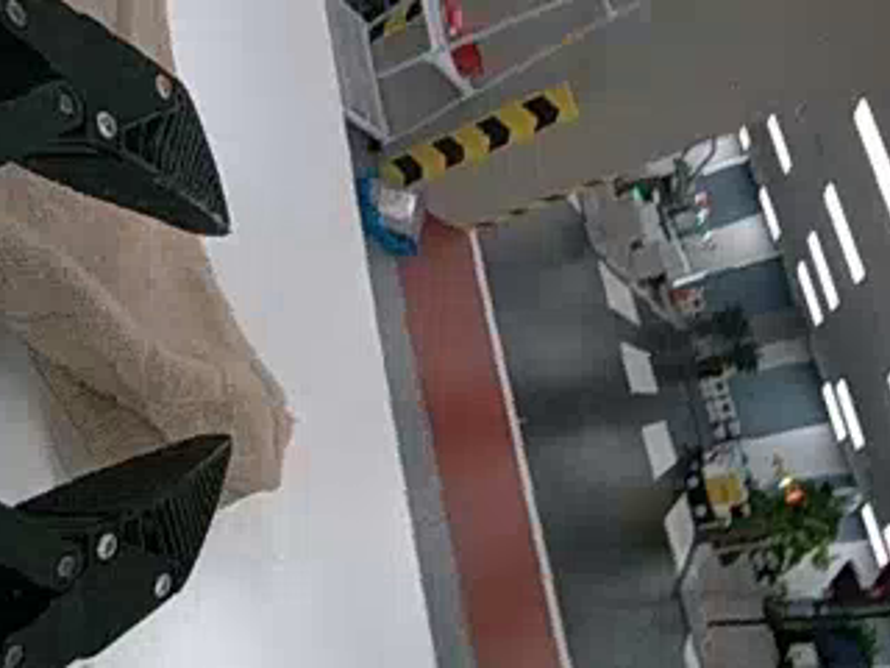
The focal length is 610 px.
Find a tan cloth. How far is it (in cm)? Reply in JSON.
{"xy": [82, 288], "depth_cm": 24.3}
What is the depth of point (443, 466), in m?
2.328
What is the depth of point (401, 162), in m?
2.392
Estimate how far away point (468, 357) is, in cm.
285.9
